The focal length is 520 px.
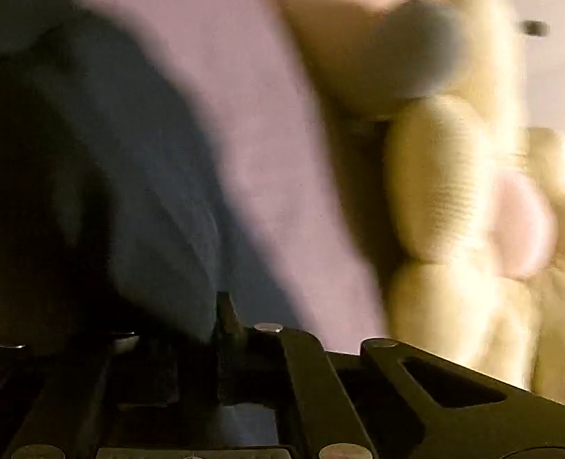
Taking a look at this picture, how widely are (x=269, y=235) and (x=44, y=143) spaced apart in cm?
20.9

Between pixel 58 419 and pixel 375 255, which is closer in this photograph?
pixel 58 419

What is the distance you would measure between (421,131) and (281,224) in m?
0.150

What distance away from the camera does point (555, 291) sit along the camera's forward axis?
1.880 ft

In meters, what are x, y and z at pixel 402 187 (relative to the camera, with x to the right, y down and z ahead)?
(0.096, -0.032, 0.409)

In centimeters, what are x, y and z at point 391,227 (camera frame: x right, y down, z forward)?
(11.2, -0.1, 52.9)

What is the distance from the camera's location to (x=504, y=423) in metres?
0.071

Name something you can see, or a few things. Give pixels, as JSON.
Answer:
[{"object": "navy jacket", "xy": [77, 138]}]

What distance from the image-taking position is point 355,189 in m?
0.482

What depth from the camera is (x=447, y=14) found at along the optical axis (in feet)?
1.330

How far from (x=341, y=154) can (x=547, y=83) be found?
1746 mm

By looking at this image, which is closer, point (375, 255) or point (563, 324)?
point (375, 255)

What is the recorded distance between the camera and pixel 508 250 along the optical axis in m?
0.562

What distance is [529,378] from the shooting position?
567 mm

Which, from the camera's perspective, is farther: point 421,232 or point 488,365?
point 488,365

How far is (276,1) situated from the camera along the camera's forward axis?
0.449 meters

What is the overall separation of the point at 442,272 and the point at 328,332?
0.497 feet

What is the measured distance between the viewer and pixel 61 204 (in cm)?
11.3
